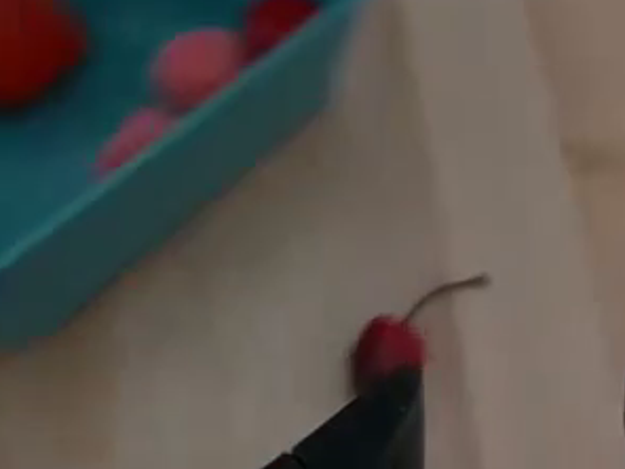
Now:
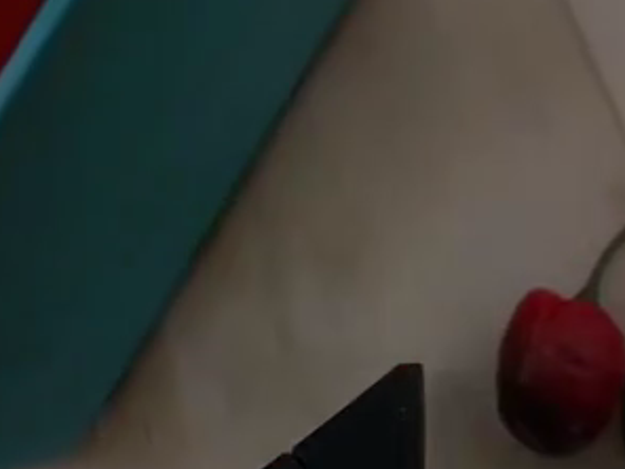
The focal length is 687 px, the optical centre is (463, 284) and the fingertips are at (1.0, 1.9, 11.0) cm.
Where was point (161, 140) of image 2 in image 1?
[193, 185]
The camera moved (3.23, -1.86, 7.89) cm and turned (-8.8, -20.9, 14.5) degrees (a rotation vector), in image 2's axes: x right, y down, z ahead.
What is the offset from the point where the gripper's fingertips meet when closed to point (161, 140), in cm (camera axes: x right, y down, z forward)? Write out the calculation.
In image 1: (193, 185)
Lens distortion: small
Corrected for the turn = (193, 185) rotated by (8.8, 20.9, -14.5) degrees = (423, 124)
Shift in x = 423 - 161 = 262 px
Pixels from centre = 423 - 463 = -40 px
Depth = (focal length * move right - pixels from centre * move ahead) / shift = (687 * 3.23 - (-40) * 7.89) / 262 = (2219.01 - (-315.6)) / 262 = 2534.61 / 262 = 9.7 cm
Right of the camera = (x - centre x) * depth / focal length = (161 - 463) * 9.7 / 687 = -4.3 cm
Down from the camera = (y - centre y) * depth / focal length = (140 - 284) * 9.7 / 687 = -2.0 cm
From the fingertips = (right, down, depth) - fingertips = (-4.3, -2.0, 9.7) - (1.0, 1.9, 11.0) = (-5.3, -3.9, -1.3) cm
Between the fingers? no
